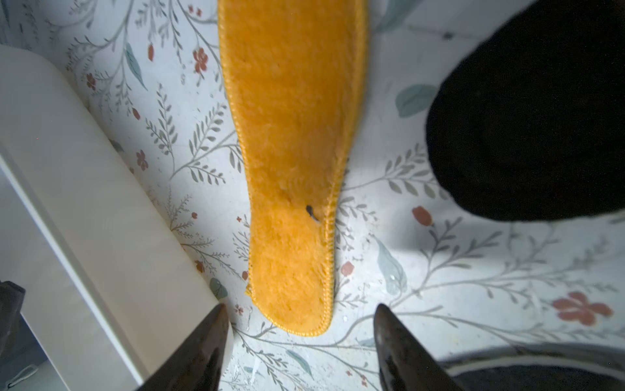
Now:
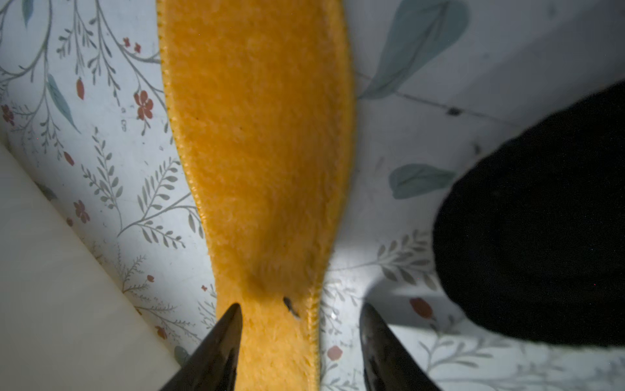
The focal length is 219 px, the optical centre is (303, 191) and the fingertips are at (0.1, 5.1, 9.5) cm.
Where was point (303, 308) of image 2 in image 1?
[322, 214]
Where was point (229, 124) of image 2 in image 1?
[269, 63]
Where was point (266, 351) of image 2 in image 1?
[289, 263]
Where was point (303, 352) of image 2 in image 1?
[320, 259]
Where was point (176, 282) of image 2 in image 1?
[216, 217]
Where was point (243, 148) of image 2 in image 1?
[279, 81]
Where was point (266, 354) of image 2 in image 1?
[289, 266]
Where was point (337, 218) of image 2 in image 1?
[352, 132]
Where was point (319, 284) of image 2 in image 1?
[336, 194]
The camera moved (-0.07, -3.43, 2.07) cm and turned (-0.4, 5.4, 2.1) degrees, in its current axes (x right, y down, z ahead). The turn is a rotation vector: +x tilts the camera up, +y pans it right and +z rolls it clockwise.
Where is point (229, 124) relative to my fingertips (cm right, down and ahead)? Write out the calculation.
In image 1: (269, 63)
Lens distortion: small, but non-square pixels can throw off triangulation
Depth ~ 8.8 cm
Right of the camera ~ -2.9 cm
Down from the camera ~ -2.5 cm
From the fingertips = (right, down, depth) - fingertips = (-2.9, -2.5, 8.8) - (0.1, 5.1, 9.5) = (-3.0, -7.6, -0.7) cm
If I closed now, would that point be between the fingertips? no
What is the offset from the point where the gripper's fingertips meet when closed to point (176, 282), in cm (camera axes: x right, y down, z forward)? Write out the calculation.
In image 1: (216, 217)
Lens distortion: small
Corrected for the turn = (216, 217) rotated by (0.4, -5.4, -2.1) degrees = (192, 220)
Parallax in y = 220 - 282 = -62 px
Pixels from centre = 220 - 191 = 29 px
Depth = (focal length * move down - pixels from centre * move ahead) / parallax = (219 * (-3.43) - 29 * 2.07) / (-62) = (-751.17 - 60.03) / (-62) = -811.2 / (-62) = 13.1 cm
Right of the camera ~ -7.5 cm
Down from the camera ~ 5.1 cm
From the fingertips = (right, down, depth) - fingertips = (-7.5, 5.1, 13.1) - (0.1, 5.1, 9.5) = (-7.6, 0.0, 3.6) cm
If I closed now, would that point be between the fingertips? no
